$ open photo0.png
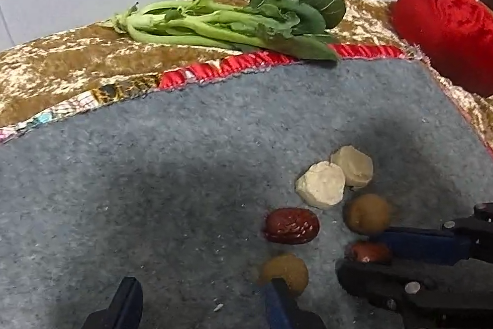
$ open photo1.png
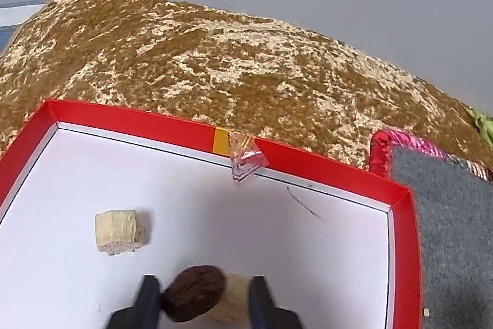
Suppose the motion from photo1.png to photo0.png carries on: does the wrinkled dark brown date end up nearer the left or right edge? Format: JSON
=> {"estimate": "right"}
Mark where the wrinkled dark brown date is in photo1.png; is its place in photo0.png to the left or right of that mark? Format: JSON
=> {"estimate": "right"}
